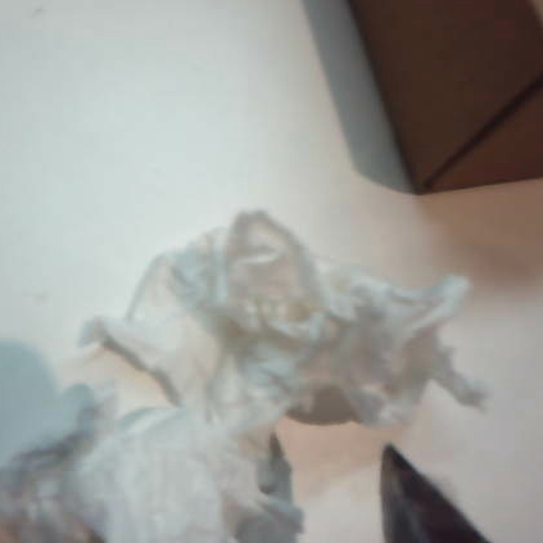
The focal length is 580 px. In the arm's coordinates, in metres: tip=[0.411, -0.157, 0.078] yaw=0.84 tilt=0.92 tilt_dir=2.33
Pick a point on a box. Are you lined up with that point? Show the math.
Box: at (487, 23)
Going straight down, the gripper lands at: (158, 472)
Offset right in the picture ~ 0.066 m
Offset up in the picture ~ 0.093 m
Picture right, in the arm's axes = (cos(yaw), sin(yaw)) = (cos(0.84), sin(0.84)) = (0.667, 0.745)
Picture up, in the arm's axes = (-sin(yaw), cos(yaw)) = (-0.745, 0.667)
Move = offset right * picture right + offset up * picture up = 0.066 * (0.667, 0.745) + 0.093 * (-0.745, 0.667) = (-0.025, 0.111) m
Goal = tip + move = (0.411, -0.157) + (-0.025, 0.111) = (0.386, -0.046) m
Length of the move = sqrt((-0.025)**2 + 0.111**2) = 0.114 m
Lined up (within 0.02 m)? 0.114 >= 0.02, so no
